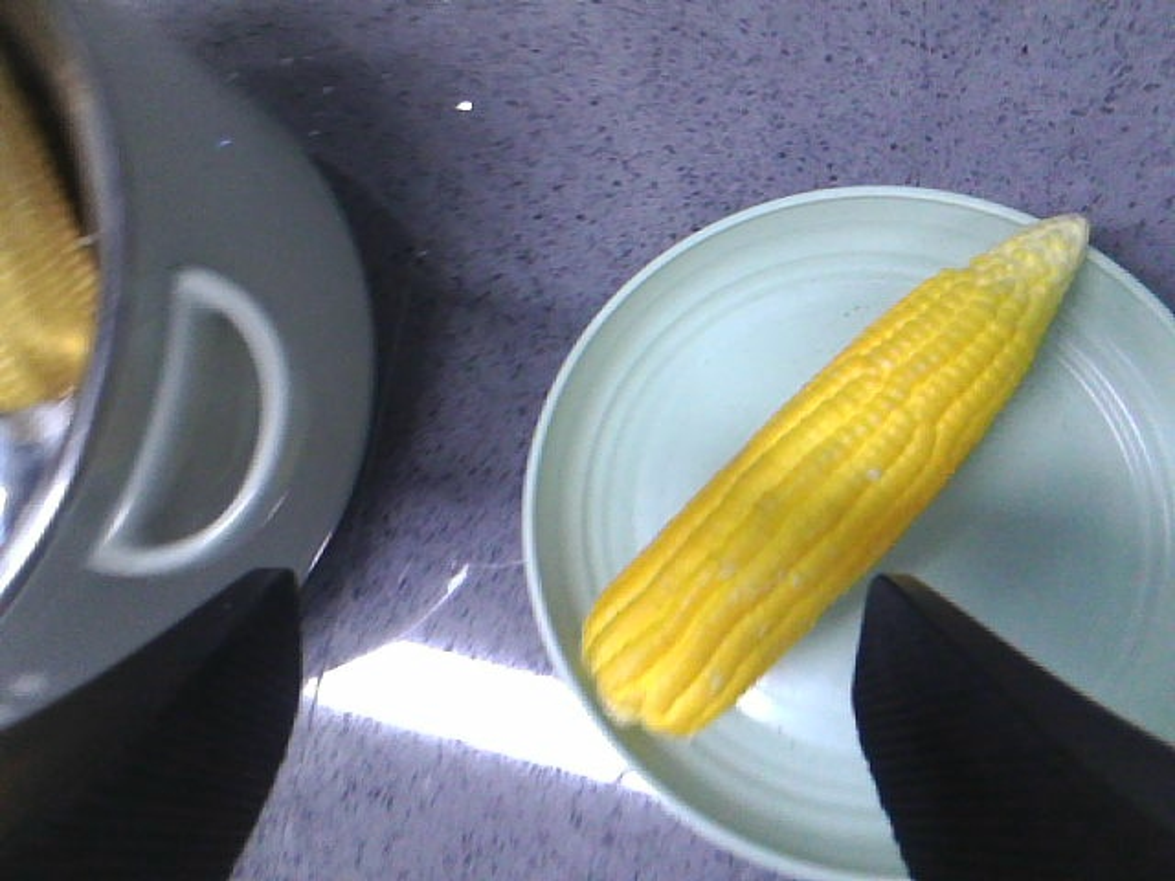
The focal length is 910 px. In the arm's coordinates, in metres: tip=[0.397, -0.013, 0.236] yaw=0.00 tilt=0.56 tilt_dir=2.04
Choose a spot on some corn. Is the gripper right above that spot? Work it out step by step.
Corn: at (821, 490)
Going straight down, the gripper lands at: (709, 584)
Gap right in the image ~ 0.029 m
Gap up in the image ~ 0.026 m
Image right, in the arm's axes = (cos(yaw), sin(yaw)) = (cos(0.00), sin(0.00)) = (1.000, 0.000)
Image up, in the arm's axes = (-sin(yaw), cos(yaw)) = (0.000, 1.000)
Move = gap right * image right + gap up * image up = 0.029 * (1.000, 0.000) + 0.026 * (0.000, 1.000) = (0.029, 0.026) m
Target = tip + move = (0.397, -0.013) + (0.029, 0.026) = (0.426, 0.013) m
Length of the move = sqrt(0.029**2 + 0.026**2) = 0.039 m
Lined up (within 0.02 m)? 0.039 >= 0.02, so no
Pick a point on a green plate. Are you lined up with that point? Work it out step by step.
Green plate: at (1047, 536)
Going straight down, the gripper lands at: (709, 584)
Gap right in the image ~ 0.091 m
Gap up in the image ~ 0.015 m
Image right, in the arm's axes = (cos(yaw), sin(yaw)) = (cos(0.00), sin(0.00)) = (1.000, 0.000)
Image up, in the arm's axes = (-sin(yaw), cos(yaw)) = (0.000, 1.000)
Move = gap right * image right + gap up * image up = 0.091 * (1.000, 0.000) + 0.015 * (0.000, 1.000) = (0.091, 0.015) m
Target = tip + move = (0.397, -0.013) + (0.091, 0.015) = (0.488, 0.002) m
Length of the move = sqrt(0.091**2 + 0.015**2) = 0.092 m
Lined up (within 0.02 m)? 0.092 >= 0.02, so no
